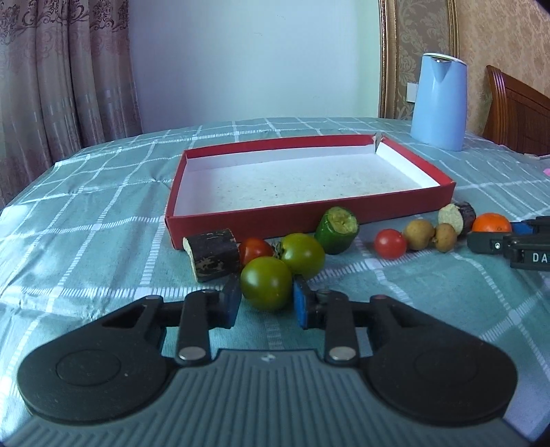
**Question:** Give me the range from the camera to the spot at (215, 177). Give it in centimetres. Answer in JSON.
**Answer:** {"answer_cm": 34}

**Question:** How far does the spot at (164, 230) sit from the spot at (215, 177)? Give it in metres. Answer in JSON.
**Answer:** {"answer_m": 0.12}

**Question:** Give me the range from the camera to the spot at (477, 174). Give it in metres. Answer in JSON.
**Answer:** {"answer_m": 0.35}

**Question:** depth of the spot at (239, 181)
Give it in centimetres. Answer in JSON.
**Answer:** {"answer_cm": 32}

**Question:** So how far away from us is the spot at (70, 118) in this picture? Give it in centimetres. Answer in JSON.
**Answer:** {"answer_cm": 71}

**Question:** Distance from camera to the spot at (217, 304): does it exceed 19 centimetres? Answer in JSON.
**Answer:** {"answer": false}

